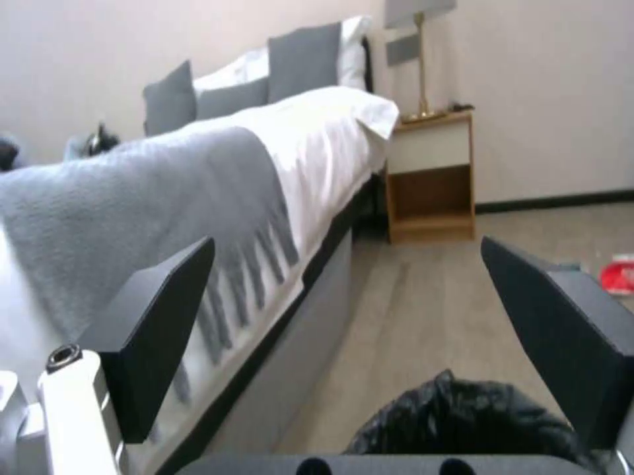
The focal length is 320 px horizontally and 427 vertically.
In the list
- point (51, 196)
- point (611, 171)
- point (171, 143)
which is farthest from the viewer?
point (611, 171)

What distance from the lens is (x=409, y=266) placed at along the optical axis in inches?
55.51

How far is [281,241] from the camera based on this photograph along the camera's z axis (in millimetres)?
608

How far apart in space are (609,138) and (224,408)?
1.87m

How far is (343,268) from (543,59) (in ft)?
4.13

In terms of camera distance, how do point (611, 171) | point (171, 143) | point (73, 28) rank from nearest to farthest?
point (171, 143), point (611, 171), point (73, 28)

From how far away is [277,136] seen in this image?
2.284 feet

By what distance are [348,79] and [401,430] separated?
1.48 metres

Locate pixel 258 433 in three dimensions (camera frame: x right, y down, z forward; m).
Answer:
(-0.125, 0.302, 0.668)

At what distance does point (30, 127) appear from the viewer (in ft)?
8.94

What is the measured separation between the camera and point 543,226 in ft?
4.86

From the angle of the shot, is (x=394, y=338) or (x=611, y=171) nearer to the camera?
(x=394, y=338)

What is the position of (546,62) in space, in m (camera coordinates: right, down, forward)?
(1.069, -0.625, 1.508)

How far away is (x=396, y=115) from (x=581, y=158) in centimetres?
99.6

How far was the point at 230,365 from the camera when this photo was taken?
0.47 meters

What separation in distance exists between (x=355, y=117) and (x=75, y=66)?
2365 mm

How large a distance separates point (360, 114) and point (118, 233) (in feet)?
3.58

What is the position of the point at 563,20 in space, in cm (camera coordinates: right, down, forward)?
(110.4, -74.1, 144.9)

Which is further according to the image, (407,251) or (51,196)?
(407,251)

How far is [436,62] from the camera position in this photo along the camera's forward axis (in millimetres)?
1678

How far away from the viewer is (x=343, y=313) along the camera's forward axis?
3.593 ft

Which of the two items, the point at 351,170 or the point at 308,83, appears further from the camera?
the point at 308,83

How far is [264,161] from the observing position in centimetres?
61.6
